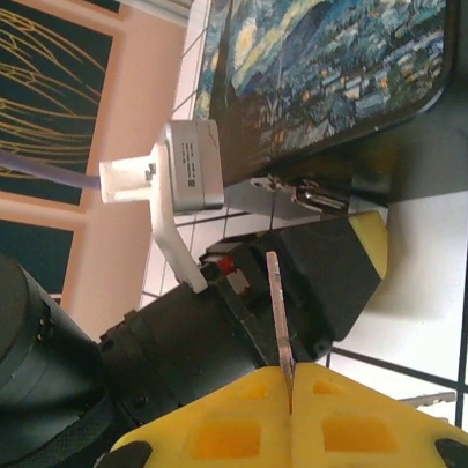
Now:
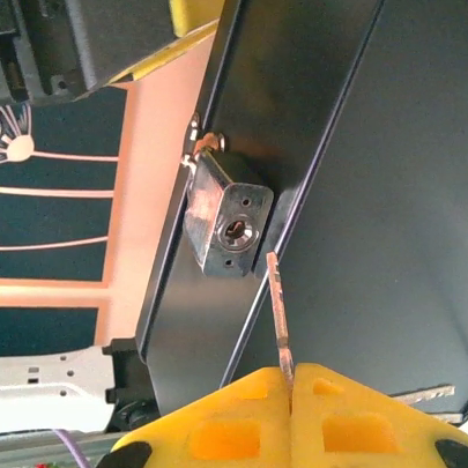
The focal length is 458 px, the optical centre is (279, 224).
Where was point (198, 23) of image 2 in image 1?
moved
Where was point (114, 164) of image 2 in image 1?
[57, 301]
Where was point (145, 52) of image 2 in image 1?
moved
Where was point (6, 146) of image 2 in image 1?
out of view
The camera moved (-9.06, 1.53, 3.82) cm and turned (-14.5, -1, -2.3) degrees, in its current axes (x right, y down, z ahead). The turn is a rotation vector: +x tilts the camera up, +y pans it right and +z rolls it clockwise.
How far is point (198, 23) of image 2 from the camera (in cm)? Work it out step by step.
Same point in image 1: it moved, so can't triangulate
Depth ≈ 16.3 cm
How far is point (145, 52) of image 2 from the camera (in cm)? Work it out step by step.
Same point in image 1: it moved, so can't triangulate
Depth ≈ 15.9 cm
